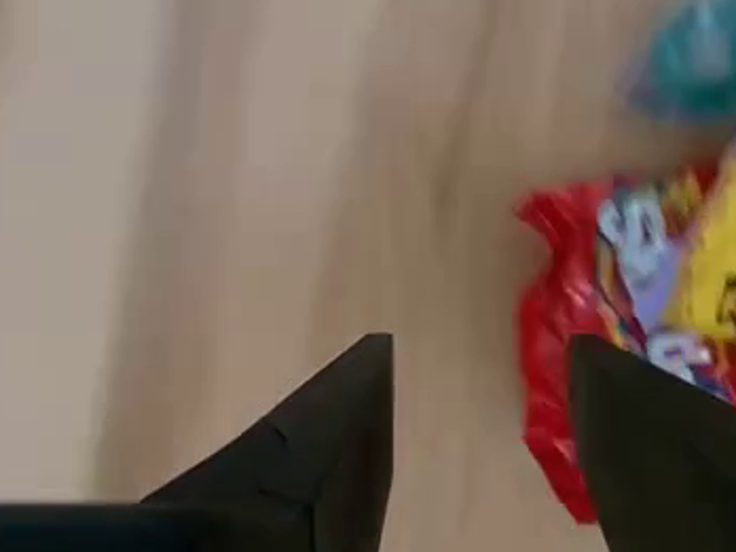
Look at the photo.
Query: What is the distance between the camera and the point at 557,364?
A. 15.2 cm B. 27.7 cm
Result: A. 15.2 cm
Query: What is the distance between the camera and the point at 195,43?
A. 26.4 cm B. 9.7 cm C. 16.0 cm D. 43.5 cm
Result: C. 16.0 cm
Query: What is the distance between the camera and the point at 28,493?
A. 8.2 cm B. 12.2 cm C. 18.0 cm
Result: C. 18.0 cm
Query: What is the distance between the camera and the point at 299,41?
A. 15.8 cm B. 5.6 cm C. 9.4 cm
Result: A. 15.8 cm
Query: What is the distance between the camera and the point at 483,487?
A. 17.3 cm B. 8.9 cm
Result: A. 17.3 cm
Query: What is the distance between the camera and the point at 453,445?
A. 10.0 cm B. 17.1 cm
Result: B. 17.1 cm
